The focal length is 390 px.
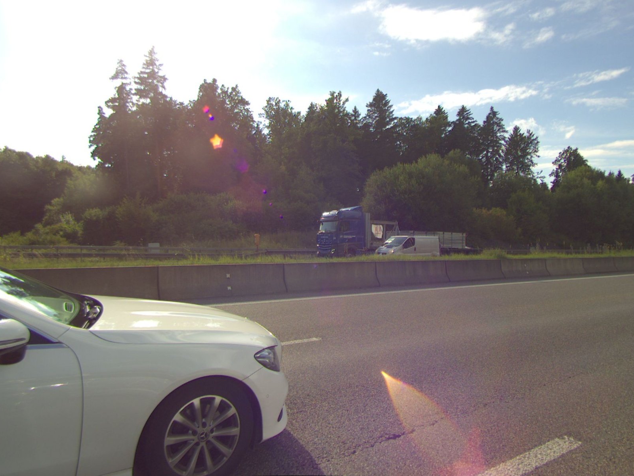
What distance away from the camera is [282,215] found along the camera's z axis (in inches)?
1865

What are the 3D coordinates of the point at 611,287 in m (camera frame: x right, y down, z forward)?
(9.71, 1.56, 13.34)

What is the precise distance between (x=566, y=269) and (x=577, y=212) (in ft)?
182

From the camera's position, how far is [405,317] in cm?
756

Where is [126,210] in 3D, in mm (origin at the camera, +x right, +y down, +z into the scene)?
(-20020, -2740, 40114)

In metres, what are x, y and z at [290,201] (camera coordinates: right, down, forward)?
(-3.41, -4.46, 49.25)

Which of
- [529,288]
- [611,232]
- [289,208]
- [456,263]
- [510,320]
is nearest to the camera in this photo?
[510,320]

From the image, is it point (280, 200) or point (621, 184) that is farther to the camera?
point (621, 184)

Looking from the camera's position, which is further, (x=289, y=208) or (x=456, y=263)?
(x=289, y=208)

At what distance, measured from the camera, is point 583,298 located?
10363mm

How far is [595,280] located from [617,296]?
506 cm

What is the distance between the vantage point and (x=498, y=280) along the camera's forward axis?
48.5 feet

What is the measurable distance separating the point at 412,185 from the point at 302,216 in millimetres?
13530

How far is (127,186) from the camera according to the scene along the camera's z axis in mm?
76533

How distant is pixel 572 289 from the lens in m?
12.3

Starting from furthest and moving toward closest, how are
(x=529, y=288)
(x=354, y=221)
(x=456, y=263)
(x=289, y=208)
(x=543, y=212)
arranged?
(x=543, y=212) → (x=289, y=208) → (x=354, y=221) → (x=456, y=263) → (x=529, y=288)

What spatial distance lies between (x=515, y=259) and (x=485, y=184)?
2270 inches

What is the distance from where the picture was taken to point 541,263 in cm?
1908

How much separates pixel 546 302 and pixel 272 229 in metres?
39.2

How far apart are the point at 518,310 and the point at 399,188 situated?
35968 millimetres

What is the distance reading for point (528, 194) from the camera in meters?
63.8

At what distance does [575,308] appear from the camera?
897 cm

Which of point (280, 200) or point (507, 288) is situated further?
point (280, 200)
